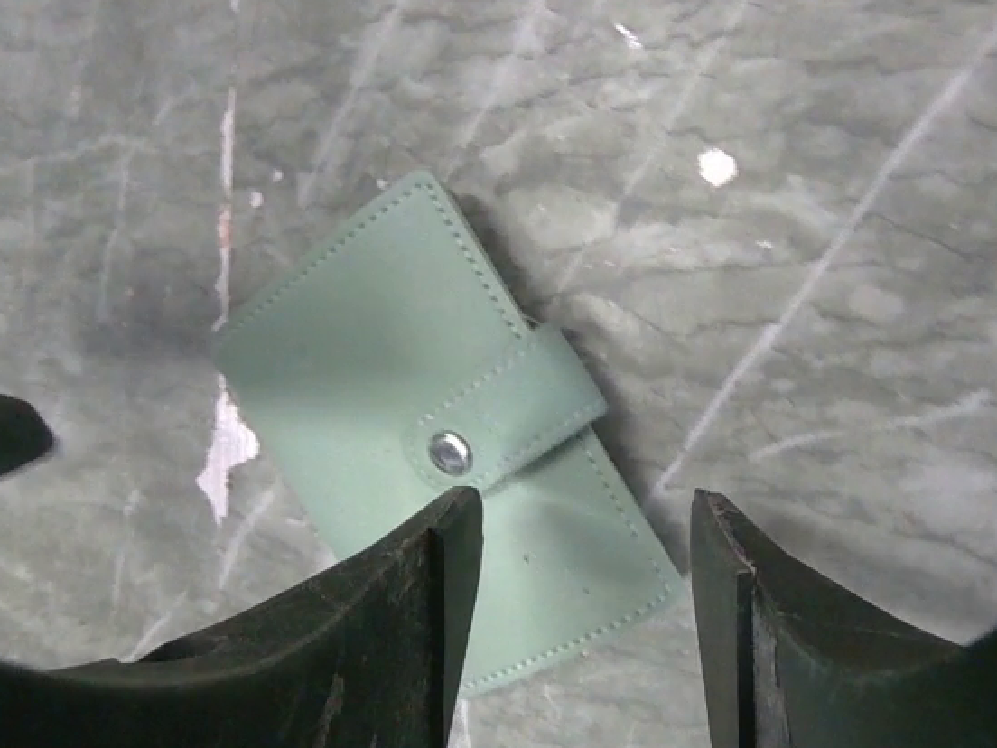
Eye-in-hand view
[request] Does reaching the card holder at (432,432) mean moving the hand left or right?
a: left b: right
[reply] a
